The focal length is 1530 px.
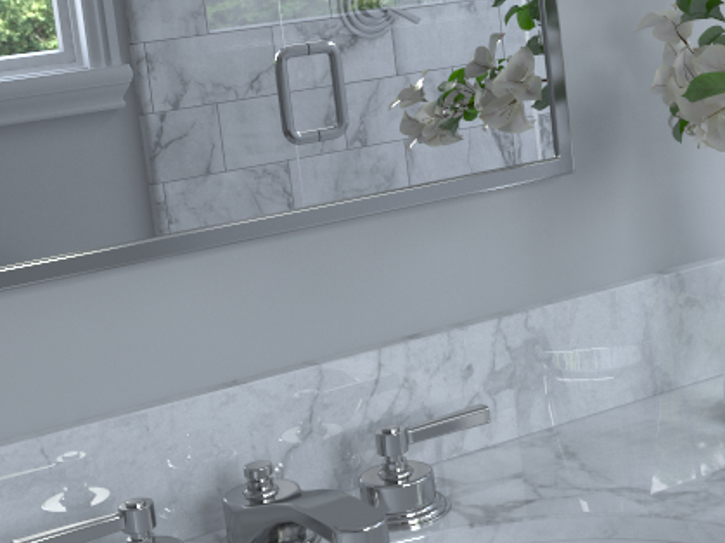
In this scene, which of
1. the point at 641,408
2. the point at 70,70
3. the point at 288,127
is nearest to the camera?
the point at 70,70

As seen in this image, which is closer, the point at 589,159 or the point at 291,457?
the point at 291,457

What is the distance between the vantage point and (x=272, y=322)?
125 centimetres

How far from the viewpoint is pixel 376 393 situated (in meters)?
1.28

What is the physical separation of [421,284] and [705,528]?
328 mm

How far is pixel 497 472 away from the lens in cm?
127

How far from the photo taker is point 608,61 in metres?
1.37

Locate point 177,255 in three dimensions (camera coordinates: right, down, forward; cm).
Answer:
(-14, -1, 117)

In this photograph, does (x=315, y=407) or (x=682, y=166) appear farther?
(x=682, y=166)

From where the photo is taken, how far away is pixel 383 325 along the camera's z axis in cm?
129

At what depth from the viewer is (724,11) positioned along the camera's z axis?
4.68 ft

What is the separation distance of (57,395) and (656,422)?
511mm

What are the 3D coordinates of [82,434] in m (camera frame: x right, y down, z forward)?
(-0.21, 0.12, 1.16)

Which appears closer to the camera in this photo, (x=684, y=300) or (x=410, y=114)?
(x=410, y=114)

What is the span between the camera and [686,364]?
4.68 feet

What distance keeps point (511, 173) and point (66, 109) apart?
386 millimetres

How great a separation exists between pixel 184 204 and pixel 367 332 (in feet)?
0.68

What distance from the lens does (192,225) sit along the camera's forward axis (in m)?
1.18

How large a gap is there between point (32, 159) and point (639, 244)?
577 millimetres

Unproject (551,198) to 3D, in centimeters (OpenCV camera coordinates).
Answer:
(17, -7, 136)

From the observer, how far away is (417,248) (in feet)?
4.27

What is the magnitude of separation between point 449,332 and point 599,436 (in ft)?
0.53

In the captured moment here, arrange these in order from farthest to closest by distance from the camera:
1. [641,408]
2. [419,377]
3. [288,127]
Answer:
[641,408]
[419,377]
[288,127]
